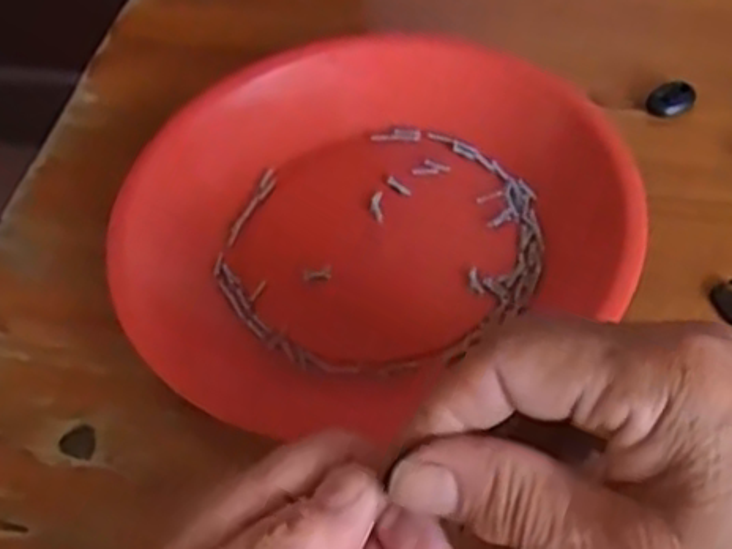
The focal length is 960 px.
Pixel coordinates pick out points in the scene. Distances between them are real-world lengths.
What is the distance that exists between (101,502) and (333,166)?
163mm

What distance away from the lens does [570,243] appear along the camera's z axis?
362 mm

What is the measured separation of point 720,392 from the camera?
0.662 ft

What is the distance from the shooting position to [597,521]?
210 millimetres

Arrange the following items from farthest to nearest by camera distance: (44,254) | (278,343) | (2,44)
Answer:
(2,44) > (44,254) > (278,343)

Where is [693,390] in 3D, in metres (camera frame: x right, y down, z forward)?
(0.070, 0.025, 0.202)

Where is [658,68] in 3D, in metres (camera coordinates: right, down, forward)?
(0.132, -0.093, 0.427)

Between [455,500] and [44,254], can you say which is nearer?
[455,500]

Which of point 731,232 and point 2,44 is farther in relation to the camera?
point 2,44

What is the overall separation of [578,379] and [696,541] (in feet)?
0.137

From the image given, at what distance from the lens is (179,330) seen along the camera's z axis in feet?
1.141

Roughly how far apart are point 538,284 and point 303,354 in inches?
3.61

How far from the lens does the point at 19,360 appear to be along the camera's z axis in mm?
366

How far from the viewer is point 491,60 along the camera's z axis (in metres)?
0.396

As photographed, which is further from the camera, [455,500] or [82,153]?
[82,153]

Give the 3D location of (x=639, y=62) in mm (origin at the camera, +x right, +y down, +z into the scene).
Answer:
(124, -96, 431)

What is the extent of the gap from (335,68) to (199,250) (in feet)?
0.325

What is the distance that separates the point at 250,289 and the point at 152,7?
196mm

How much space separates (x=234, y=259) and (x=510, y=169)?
118mm

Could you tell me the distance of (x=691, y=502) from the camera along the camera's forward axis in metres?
0.197

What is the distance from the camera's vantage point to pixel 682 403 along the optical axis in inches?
7.92

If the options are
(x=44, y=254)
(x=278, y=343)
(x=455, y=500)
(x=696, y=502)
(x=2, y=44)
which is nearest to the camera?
(x=696, y=502)

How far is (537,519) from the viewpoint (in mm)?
217
